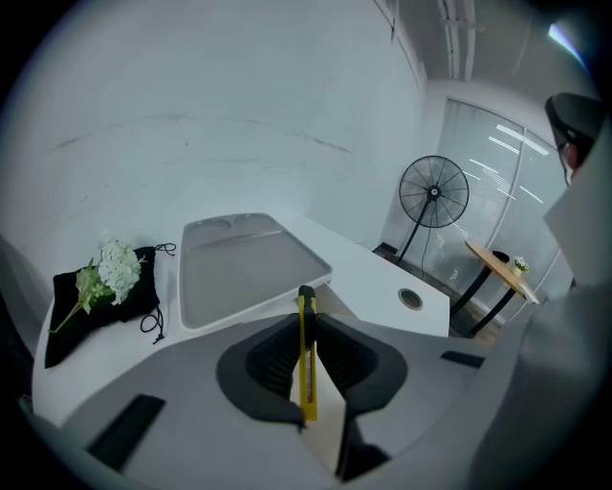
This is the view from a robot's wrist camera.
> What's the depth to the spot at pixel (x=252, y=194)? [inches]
roughly 16.7 in
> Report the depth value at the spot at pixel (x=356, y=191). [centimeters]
roughly 85.9 cm
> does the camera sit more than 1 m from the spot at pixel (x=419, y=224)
yes
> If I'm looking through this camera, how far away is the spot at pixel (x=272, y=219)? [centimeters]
roughly 33.4 cm
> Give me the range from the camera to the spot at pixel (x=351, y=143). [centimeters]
roughly 61.1 cm
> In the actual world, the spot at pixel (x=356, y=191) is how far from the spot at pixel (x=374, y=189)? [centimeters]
roughly 31.3 cm
